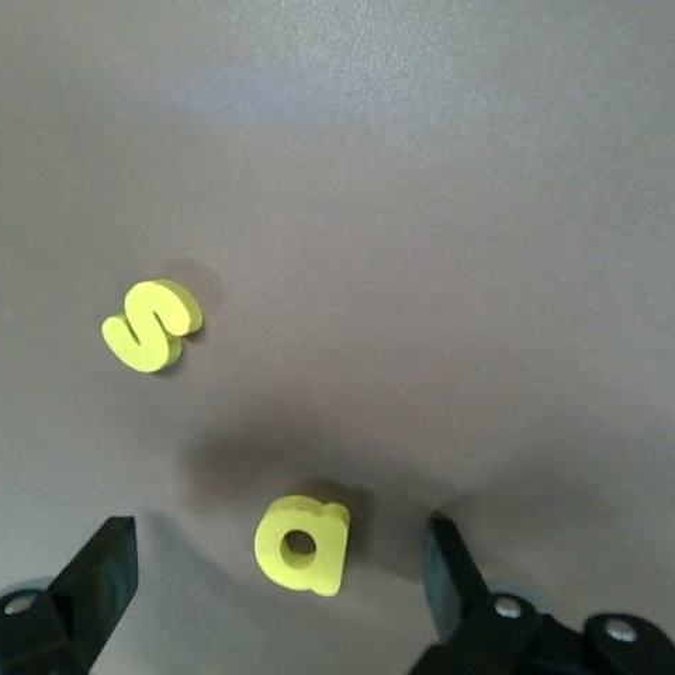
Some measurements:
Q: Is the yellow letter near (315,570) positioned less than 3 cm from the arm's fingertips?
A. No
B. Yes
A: B
